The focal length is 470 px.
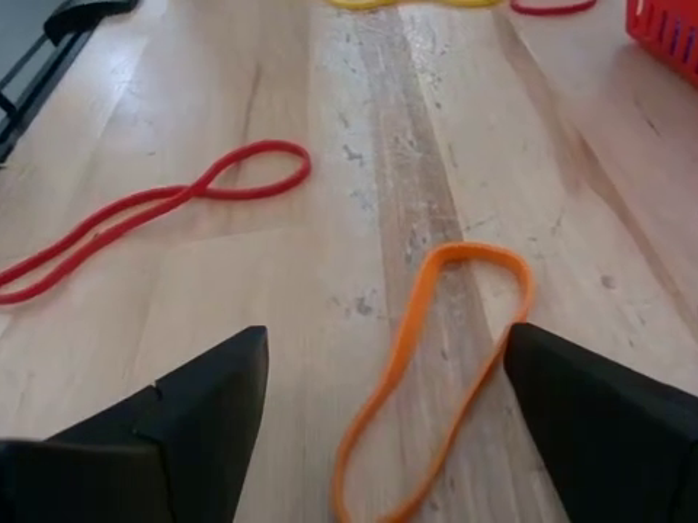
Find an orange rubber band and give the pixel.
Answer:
[435,362]

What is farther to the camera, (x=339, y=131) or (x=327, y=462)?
(x=339, y=131)

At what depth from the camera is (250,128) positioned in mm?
253

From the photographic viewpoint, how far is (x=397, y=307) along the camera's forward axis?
0.164 m

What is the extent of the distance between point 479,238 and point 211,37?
0.884 feet

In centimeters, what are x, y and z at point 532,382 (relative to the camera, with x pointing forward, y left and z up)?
(9.5, -3.7, -2.4)

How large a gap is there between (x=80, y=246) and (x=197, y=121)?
0.098 m

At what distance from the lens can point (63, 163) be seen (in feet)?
0.864

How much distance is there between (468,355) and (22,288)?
190 mm

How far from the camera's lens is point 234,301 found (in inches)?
7.05

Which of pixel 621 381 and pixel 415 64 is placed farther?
pixel 415 64

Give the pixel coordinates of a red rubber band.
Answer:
(124, 218)

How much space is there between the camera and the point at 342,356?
6.13 inches

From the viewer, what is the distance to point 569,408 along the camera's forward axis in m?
0.083

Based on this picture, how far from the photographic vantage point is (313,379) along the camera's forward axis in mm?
152

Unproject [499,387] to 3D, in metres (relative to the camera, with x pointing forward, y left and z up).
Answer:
(0.141, -0.045, -0.038)

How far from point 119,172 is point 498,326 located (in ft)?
0.678

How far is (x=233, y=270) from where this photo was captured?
189 millimetres

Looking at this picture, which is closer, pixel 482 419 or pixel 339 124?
pixel 482 419
